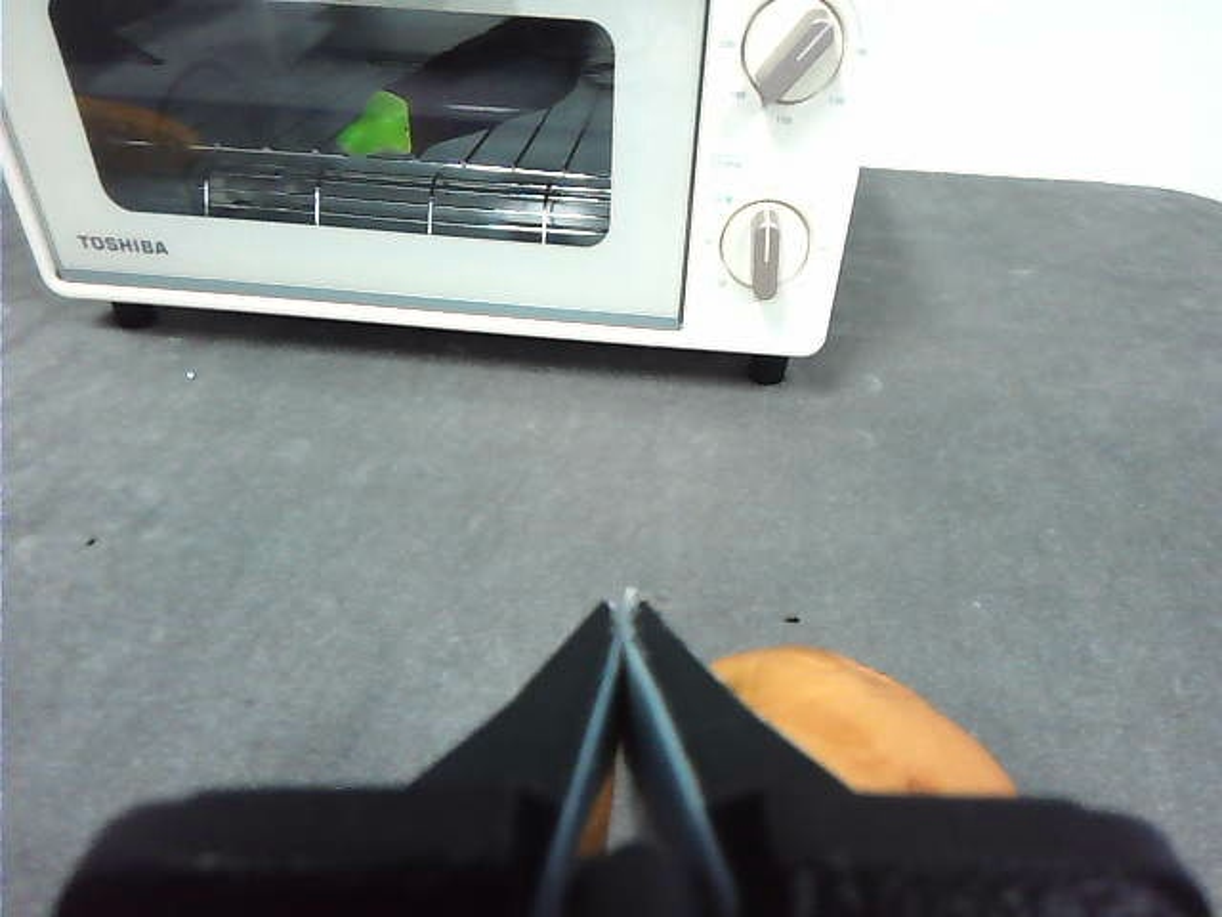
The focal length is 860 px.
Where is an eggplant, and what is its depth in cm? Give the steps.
Pixel: (377, 128)
Edge pixels: (340, 132), (600, 36)
Apparent size = √((600 − 340)² + (132 − 36)²) = 277 px
Actual size ≈ 11.3 cm
Depth = focal length × actual size ÷ apparent size = 860 × 11.3 ÷ 277 = 35.1 cm
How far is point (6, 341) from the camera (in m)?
0.413
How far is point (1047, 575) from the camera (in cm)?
31.8
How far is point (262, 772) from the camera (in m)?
0.235
